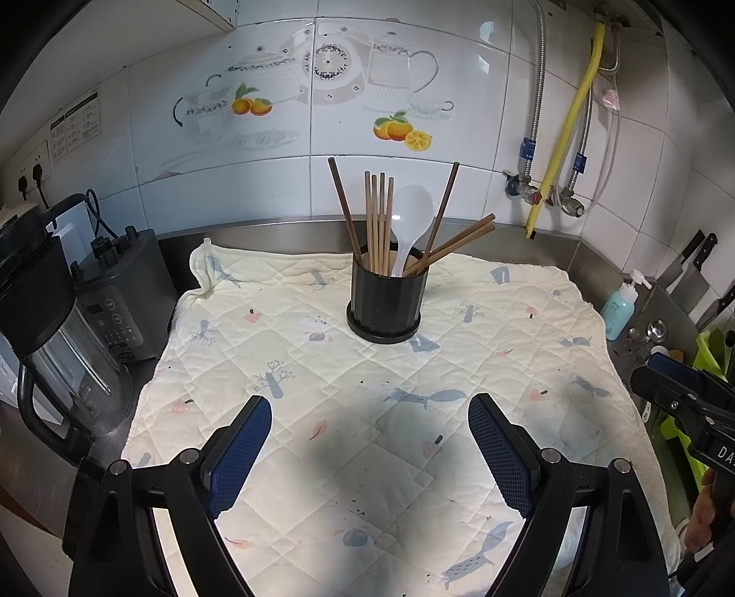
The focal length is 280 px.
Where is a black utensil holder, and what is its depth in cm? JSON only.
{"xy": [384, 307], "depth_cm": 36.9}
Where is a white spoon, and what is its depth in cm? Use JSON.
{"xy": [412, 218], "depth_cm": 39.6}
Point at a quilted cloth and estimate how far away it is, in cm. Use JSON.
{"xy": [371, 492], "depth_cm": 24.7}
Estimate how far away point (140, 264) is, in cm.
30.0
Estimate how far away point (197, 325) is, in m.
0.399
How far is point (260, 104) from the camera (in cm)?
32.0
